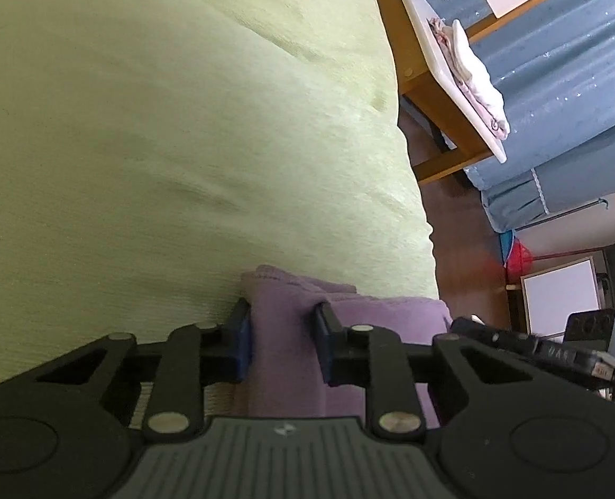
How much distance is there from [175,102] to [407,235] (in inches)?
7.76

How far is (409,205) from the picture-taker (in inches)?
12.19

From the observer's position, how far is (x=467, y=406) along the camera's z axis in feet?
0.212

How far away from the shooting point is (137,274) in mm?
126

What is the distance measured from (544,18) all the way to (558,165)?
2.865 feet

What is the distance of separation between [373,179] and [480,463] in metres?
0.239

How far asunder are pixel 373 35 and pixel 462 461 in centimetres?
42.7

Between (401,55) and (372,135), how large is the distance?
1.469 feet

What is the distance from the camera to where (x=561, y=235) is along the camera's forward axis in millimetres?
1975

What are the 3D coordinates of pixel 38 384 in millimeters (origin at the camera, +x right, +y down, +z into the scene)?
(-52, 28, 61)

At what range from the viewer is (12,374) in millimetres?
86

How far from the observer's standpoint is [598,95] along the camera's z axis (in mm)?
1460

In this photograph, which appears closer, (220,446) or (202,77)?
(220,446)

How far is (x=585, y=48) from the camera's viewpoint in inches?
49.96

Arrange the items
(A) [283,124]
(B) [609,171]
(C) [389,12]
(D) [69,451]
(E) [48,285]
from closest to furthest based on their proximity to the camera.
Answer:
(D) [69,451] → (E) [48,285] → (A) [283,124] → (C) [389,12] → (B) [609,171]

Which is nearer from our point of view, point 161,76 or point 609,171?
point 161,76

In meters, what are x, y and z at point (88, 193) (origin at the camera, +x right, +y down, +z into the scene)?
(-0.075, -0.018, 0.118)

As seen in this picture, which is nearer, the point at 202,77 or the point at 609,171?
the point at 202,77

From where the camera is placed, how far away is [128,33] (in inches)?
5.68

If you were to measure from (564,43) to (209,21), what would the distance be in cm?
180.8

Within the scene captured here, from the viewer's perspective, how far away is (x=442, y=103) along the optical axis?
0.659m

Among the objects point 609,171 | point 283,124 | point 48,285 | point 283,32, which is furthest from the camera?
point 609,171

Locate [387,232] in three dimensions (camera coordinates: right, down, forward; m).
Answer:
(0.055, -0.011, 0.265)
